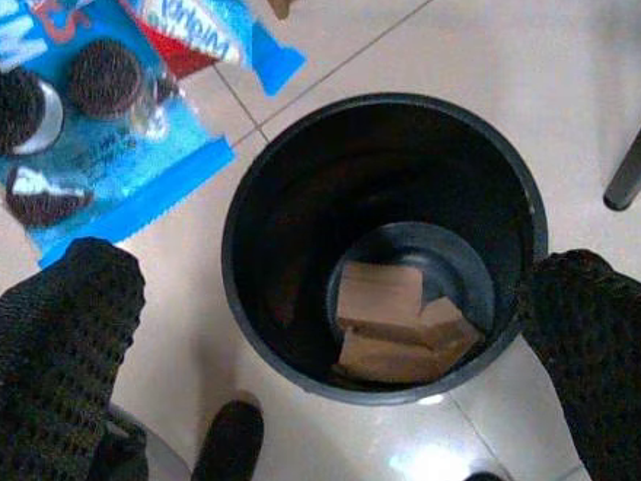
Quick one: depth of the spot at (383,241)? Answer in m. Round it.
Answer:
Around 0.71 metres.
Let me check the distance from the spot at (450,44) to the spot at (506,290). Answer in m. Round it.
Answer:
Around 0.36 metres.
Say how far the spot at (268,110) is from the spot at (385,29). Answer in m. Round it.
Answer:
Around 0.19 metres.
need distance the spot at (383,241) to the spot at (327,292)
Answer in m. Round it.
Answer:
Around 0.09 metres.
